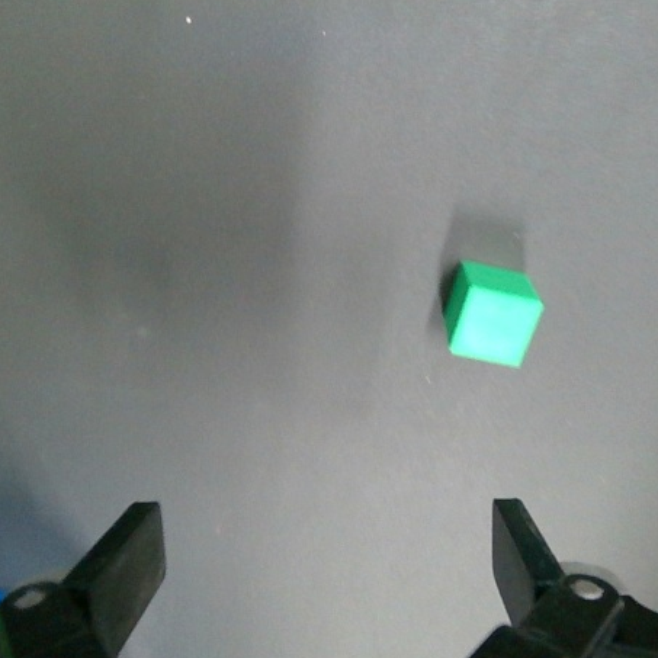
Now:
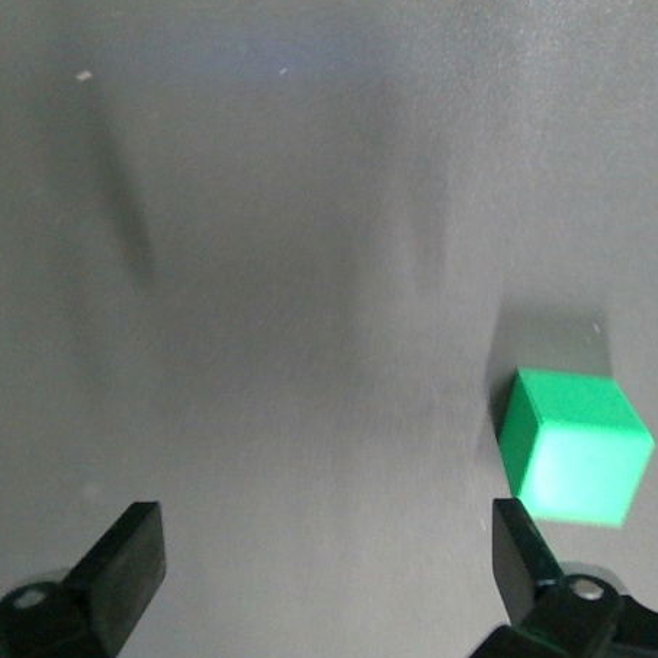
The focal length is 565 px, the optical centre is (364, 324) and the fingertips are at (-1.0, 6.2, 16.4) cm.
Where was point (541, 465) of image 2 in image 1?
[468, 321]
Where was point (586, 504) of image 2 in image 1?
[496, 350]
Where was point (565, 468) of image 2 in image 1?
[484, 320]
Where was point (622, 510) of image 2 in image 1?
[520, 355]
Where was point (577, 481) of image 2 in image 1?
[491, 330]
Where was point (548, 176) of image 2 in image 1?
[491, 123]
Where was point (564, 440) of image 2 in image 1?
[484, 301]
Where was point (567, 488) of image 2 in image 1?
[484, 339]
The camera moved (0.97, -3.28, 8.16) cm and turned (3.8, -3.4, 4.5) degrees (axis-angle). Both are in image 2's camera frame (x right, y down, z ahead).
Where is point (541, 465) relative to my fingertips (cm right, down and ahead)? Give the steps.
In image 1: (468, 321)
Lens distortion: small
Without the rotation = (468, 321) rotated by (-3.8, 3.4, -4.5) degrees = (504, 349)
Parallax in y = 349 - 465 = -116 px
Pixels from centre = 349 - 324 = 25 px
Depth = (focal length * move down - pixels from centre * move ahead) / parallax = (565 * (-3.28) - 25 * 8.16) / (-116) = (-1853.2 - 204) / (-116) = -2057.2 / (-116) = 17.7 cm
Right of the camera = (x - centre x) * depth / focal length = (541 - 364) * 17.7 / 565 = 5.5 cm
Down from the camera = (y - centre y) * depth / focal length = (465 - 324) * 17.7 / 565 = 4.4 cm
From the fingertips = (right, down, depth) - fingertips = (5.5, 4.4, 17.7) - (-1.0, 6.2, 16.4) = (6.5, -1.8, 1.3) cm
Between the fingers? no
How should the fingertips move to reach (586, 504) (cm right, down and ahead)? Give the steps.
In image 1: (496, 350)
Lens distortion: small
Without the rotation = (496, 350) rotated by (-3.8, 3.4, -4.5) degrees = (536, 376)
Parallax in y = 376 - 504 = -128 px
Pixels from centre = 376 - 324 = 52 px
Depth = (focal length * move down - pixels from centre * move ahead) / parallax = (565 * (-3.28) - 52 * 8.16) / (-128) = (-1853.2 - 424.32) / (-128) = -2277.52 / (-128) = 17.8 cm
Right of the camera = (x - centre x) * depth / focal length = (586 - 364) * 17.8 / 565 = 7.0 cm
Down from the camera = (y - centre y) * depth / focal length = (504 - 324) * 17.8 / 565 = 5.7 cm
From the fingertips = (right, down, depth) - fingertips = (7.0, 5.7, 17.8) - (-1.0, 6.2, 16.4) = (8.0, -0.5, 1.4) cm
Between the fingers? no
